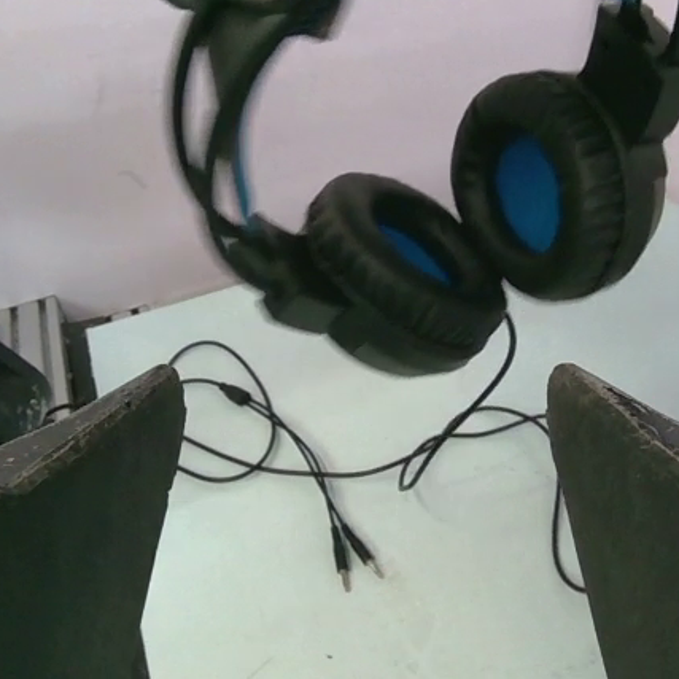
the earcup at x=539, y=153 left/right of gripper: right
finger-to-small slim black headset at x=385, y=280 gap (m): 0.121
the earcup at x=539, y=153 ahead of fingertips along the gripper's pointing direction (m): 0.133
